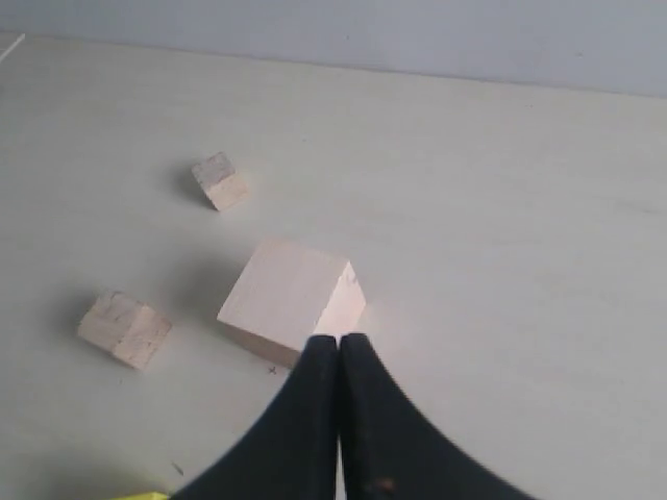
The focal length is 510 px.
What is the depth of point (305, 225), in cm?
52.4
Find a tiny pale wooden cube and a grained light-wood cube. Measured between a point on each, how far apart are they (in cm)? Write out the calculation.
Tiny pale wooden cube: pixel (216, 176), depth ~ 53.7 cm
Grained light-wood cube: pixel (121, 325), depth ~ 44.6 cm
Difference across the image ~ 15.1 cm
Depth difference = 53.7 - 44.6 = 9.1 cm
Distance = sqrt(difference across the image**2 + depth difference**2) = sqrt(15.1**2 + 9.1**2) = 17.6 cm
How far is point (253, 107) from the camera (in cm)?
64.4
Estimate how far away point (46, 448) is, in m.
0.451
